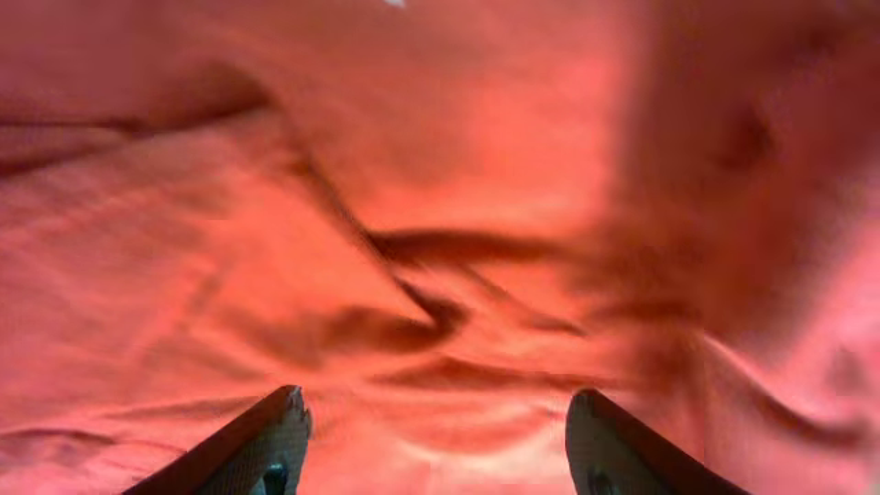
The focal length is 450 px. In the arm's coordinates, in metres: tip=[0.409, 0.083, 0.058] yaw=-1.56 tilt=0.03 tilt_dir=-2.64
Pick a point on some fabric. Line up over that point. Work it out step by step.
Fabric: at (447, 211)
Spot straight below the gripper: (434, 290)
Offset right in the picture ≈ 0.004 m
Offset up in the picture ≈ 0.025 m
Picture right, in the arm's axes = (cos(yaw), sin(yaw)) = (cos(-1.56), sin(-1.56)) = (0.011, -1.000)
Picture up, in the arm's axes = (-sin(yaw), cos(yaw)) = (1.000, 0.011)
Move = offset right × picture right + offset up × picture up = 0.004 × (0.011, -1.000) + 0.025 × (1.000, 0.011) = (0.025, -0.004) m
Goal = tip + move = (0.409, 0.083) + (0.025, -0.004) = (0.434, 0.079) m
Length of the move = √(0.025² + (-0.004)²) = 0.025 m
Lined up before the move (within 0.02 m)? 0.025 ≥ 0.02, so no
